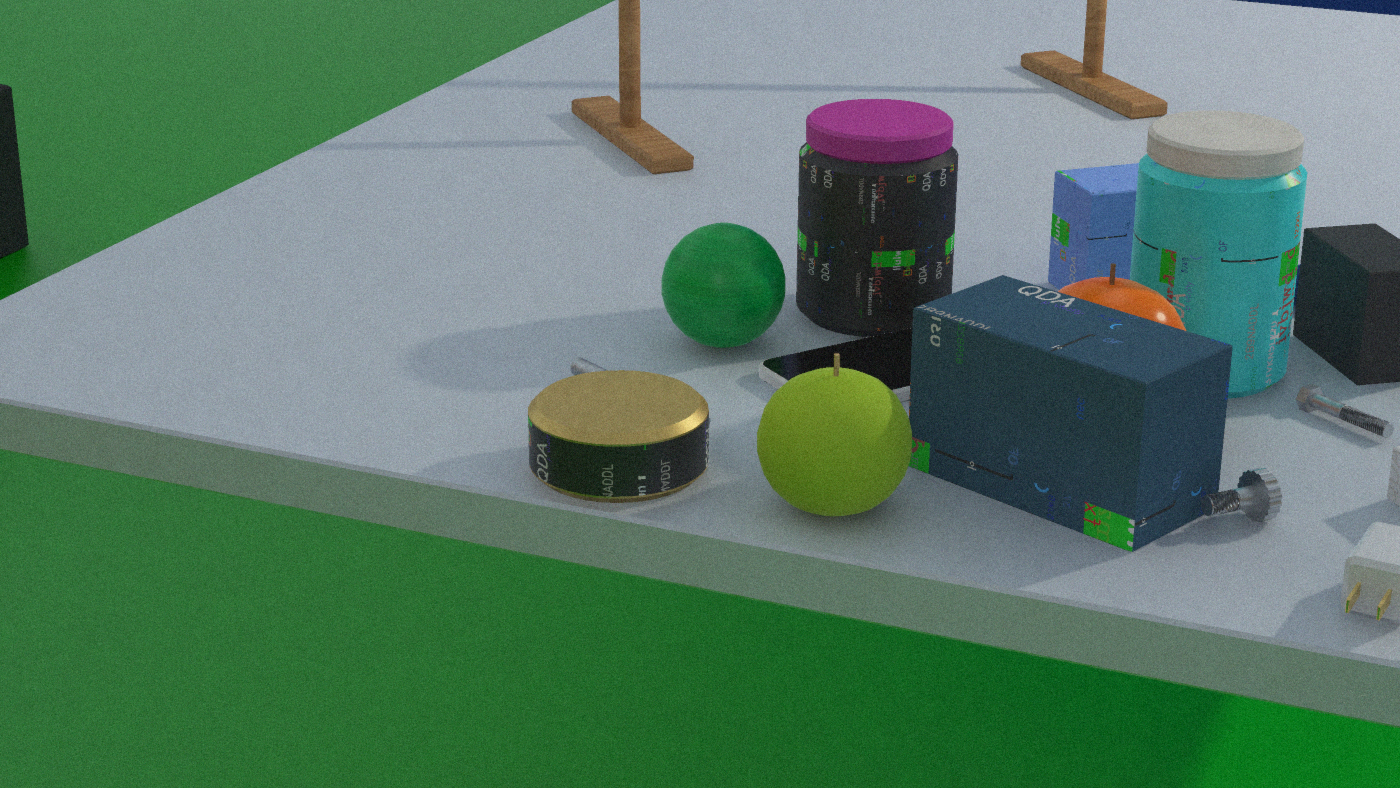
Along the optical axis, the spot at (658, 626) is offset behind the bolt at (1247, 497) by 120 cm.
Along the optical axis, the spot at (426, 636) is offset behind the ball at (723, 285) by 102 cm.
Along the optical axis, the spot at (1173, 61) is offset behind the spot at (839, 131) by 60 cm.
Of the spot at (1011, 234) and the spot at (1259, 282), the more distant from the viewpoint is the spot at (1011, 234).
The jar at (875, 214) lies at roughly 125 cm from the camera.
